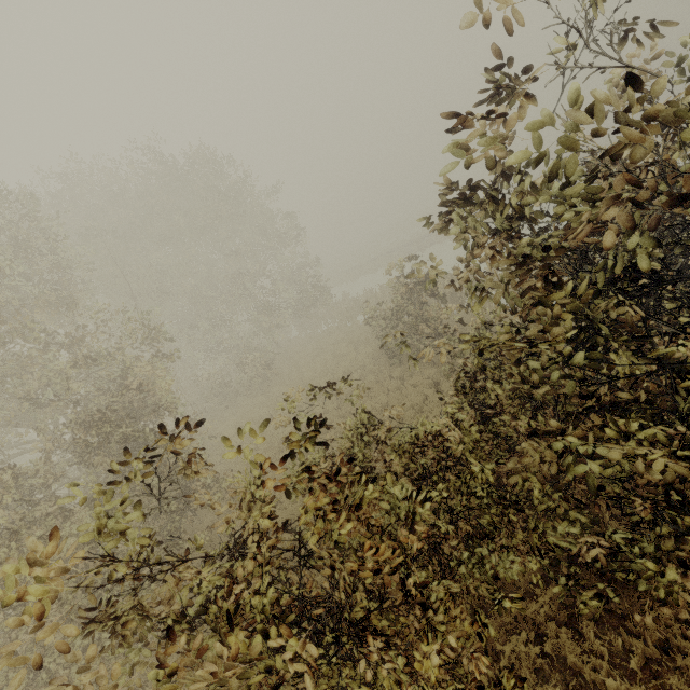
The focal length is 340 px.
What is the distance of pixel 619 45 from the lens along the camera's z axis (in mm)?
3100

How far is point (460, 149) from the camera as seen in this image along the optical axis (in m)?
2.70

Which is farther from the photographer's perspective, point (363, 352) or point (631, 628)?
point (363, 352)

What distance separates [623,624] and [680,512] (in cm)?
266

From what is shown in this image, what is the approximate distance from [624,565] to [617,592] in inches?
19.9

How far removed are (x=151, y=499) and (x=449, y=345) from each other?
984 centimetres

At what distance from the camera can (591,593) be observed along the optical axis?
12.8 ft

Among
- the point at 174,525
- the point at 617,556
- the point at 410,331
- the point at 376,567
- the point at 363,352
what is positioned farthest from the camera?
the point at 363,352

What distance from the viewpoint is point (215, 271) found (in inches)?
985

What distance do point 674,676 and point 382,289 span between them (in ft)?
69.8

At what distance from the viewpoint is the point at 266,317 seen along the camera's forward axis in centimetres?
2170

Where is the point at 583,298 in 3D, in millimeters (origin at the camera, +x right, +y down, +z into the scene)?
(1943, -382, 2807)

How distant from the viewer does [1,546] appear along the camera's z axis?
6.43 meters

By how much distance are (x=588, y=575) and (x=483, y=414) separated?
9.26 ft

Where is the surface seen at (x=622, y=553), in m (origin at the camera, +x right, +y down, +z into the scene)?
(3.90, 2.93, 4.85)

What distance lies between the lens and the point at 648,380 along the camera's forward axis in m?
3.43

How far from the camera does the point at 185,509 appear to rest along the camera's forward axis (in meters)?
9.74

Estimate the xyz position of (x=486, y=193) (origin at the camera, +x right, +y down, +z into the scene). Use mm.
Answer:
(1735, -1854, 4223)

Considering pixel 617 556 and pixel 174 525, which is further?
pixel 174 525

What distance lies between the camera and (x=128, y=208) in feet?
64.3

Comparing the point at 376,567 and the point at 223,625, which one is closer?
the point at 376,567

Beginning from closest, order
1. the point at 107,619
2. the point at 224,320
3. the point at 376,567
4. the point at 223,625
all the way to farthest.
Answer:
the point at 376,567
the point at 223,625
the point at 107,619
the point at 224,320
